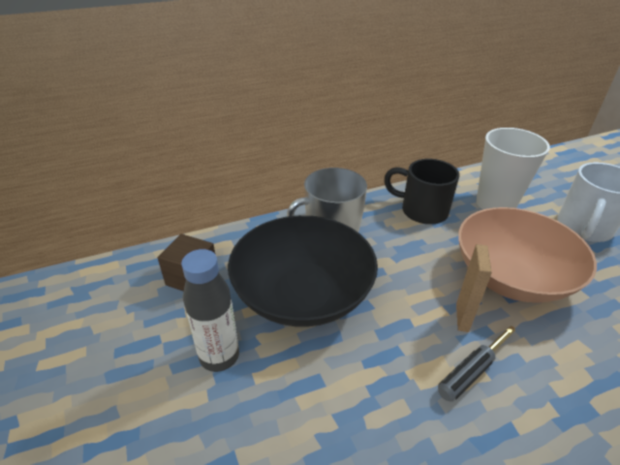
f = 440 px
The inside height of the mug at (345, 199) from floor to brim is 6.8cm.
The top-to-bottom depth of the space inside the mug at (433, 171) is 6.1cm.
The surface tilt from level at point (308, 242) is 48 degrees.
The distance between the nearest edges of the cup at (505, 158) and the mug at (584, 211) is 4.8cm.
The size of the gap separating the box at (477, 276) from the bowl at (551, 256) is 1.0cm.
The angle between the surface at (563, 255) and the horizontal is 54 degrees.
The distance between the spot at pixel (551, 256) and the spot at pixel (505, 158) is 14.2cm.
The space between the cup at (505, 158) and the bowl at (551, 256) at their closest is 4.5cm.
